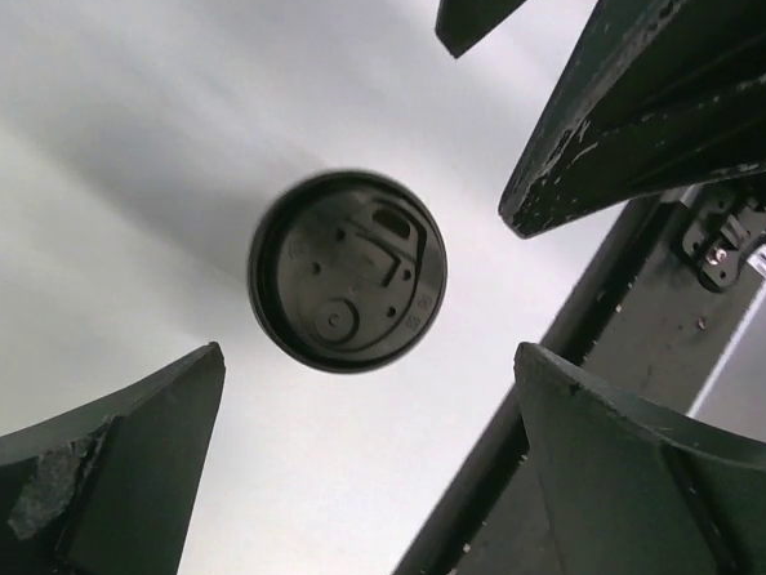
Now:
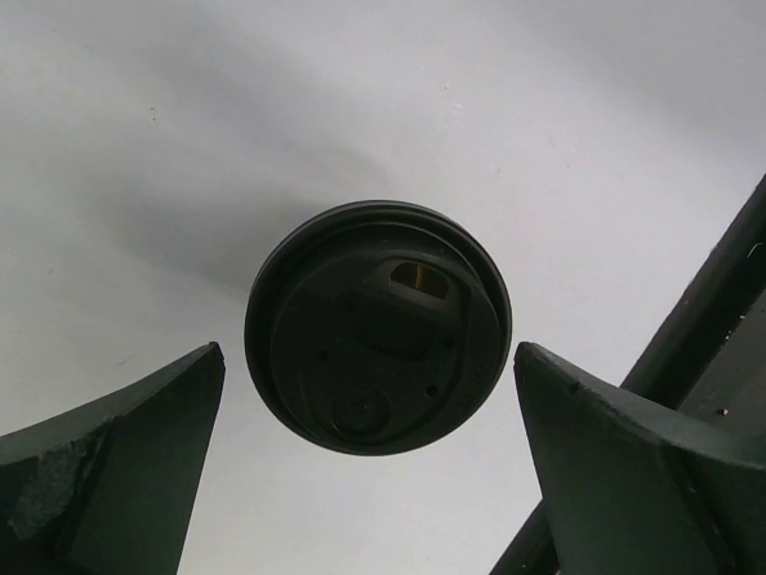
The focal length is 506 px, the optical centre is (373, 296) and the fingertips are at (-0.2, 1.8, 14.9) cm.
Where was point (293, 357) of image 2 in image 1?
[294, 267]
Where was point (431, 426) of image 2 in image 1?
[387, 341]
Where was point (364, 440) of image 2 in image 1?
[336, 347]
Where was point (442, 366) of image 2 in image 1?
[401, 293]
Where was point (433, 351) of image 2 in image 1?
[395, 280]
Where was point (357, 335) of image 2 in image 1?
[343, 257]
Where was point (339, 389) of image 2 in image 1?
[324, 300]
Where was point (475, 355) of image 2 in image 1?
[424, 287]
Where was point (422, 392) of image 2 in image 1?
[383, 312]
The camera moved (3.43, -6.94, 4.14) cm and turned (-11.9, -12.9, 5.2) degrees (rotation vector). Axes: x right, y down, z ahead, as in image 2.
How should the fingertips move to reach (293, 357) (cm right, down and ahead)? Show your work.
Same point in image 1: (294, 267)
Lens distortion: small
Without the rotation = (294, 267) rotated by (11.9, 12.9, -5.2) degrees = (401, 162)
Shift in y = 162 - 357 = -195 px
Pixels from centre = 162 - 296 = -134 px
Depth = (focal length * move down - pixels from centre * move ahead) / shift = (506 * (-6.94) - (-134) * 4.14) / (-195) = (-3511.64 - (-554.76)) / (-195) = -2956.88 / (-195) = 15.2 cm
Right of the camera = (x - centre x) * depth / focal length = (293 - 373) * 15.2 / 506 = -2.4 cm
Down from the camera = (y - centre y) * depth / focal length = (357 - 296) * 15.2 / 506 = 1.8 cm
Offset = (right, down, depth) - fingertips = (-2.4, 1.8, 15.2) - (-0.2, 1.8, 14.9) = (-2.2, 0.0, 0.3) cm
Would closing now pinch that exact spot? maybe
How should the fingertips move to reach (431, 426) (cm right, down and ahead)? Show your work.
Same point in image 1: (387, 341)
Lens distortion: small
Without the rotation = (387, 341) rotated by (11.9, 12.9, -5.2) degrees = (504, 228)
Shift in y = 228 - 426 = -198 px
Pixels from centre = 228 - 296 = -68 px
Depth = (focal length * move down - pixels from centre * move ahead) / shift = (506 * (-6.94) - (-68) * 4.14) / (-198) = (-3511.64 - (-281.52)) / (-198) = -3230.12 / (-198) = 16.3 cm
Right of the camera = (x - centre x) * depth / focal length = (431 - 373) * 16.3 / 506 = 1.9 cm
Down from the camera = (y - centre y) * depth / focal length = (426 - 296) * 16.3 / 506 = 4.2 cm
Offset = (right, down, depth) - fingertips = (1.9, 4.2, 16.3) - (-0.2, 1.8, 14.9) = (2.1, 2.4, 1.4) cm
Would closing now pinch that exact spot? no
